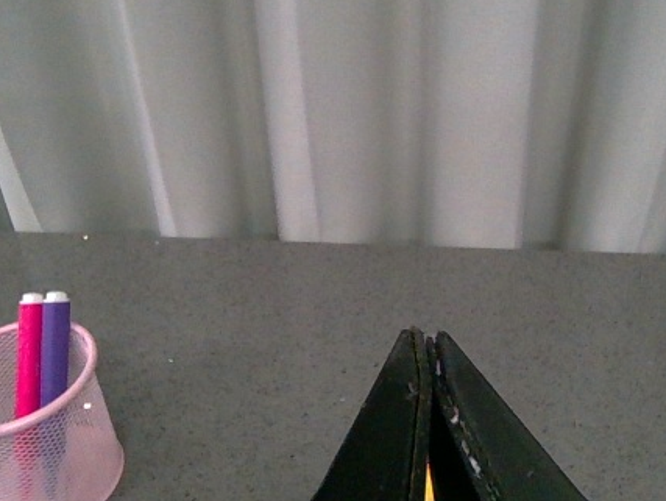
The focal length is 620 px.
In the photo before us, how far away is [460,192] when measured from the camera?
24.04 inches

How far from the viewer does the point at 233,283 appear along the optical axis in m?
0.601

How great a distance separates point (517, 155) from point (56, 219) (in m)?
0.495

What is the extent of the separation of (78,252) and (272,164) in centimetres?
22.3

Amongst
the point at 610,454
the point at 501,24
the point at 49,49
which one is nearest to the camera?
the point at 610,454

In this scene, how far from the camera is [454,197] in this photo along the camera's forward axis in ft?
2.018

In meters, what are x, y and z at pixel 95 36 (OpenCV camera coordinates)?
(-0.229, -0.207, 0.595)

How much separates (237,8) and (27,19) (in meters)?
0.196

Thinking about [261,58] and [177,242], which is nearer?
[261,58]

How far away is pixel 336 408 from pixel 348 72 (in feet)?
0.957

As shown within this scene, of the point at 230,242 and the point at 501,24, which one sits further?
the point at 230,242

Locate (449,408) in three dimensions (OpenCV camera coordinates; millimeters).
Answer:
(15, 20, 80)

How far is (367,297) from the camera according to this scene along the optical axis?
0.571 meters

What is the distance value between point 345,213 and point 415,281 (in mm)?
110

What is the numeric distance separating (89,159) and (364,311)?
0.347 metres

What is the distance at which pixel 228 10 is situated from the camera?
560mm

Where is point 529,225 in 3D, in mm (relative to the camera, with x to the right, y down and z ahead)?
(203, -26, 632)

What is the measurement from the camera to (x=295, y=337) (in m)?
0.530

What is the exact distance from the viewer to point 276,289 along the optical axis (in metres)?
0.590

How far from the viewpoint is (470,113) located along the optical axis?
56.2 centimetres

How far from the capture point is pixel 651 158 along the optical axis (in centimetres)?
55.3

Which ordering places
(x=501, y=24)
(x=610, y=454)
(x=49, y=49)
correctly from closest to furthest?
(x=610, y=454) → (x=501, y=24) → (x=49, y=49)
